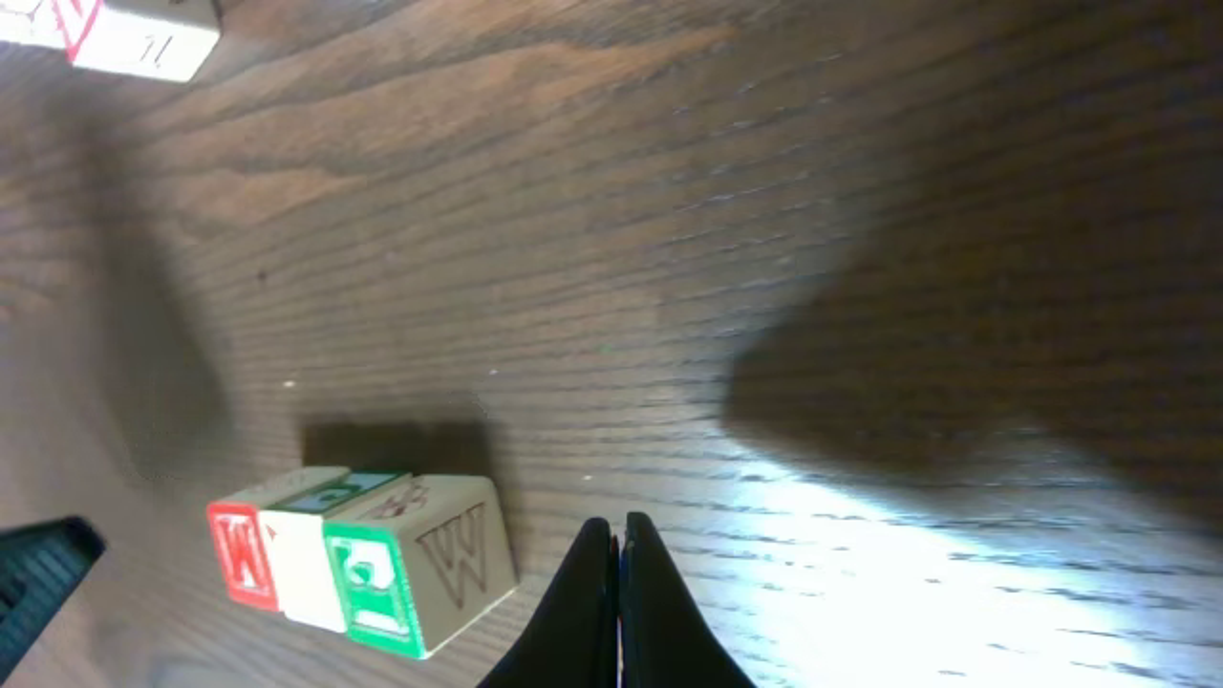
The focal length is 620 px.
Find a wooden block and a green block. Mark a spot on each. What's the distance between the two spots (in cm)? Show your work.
Wooden block: at (291, 518), depth ≈ 15.1 cm
Green block: at (364, 547), depth ≈ 13.5 cm
Difference in the image plane ≈ 2.4 cm
Depth difference = 15.1 − 13.5 = 1.6 cm
Total distance = √(difference in the image plane² + depth difference²) = √(2.4² + 1.6²) = 2.9 cm
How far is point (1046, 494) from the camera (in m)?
0.087
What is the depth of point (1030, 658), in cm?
9.2
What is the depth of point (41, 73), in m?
0.265
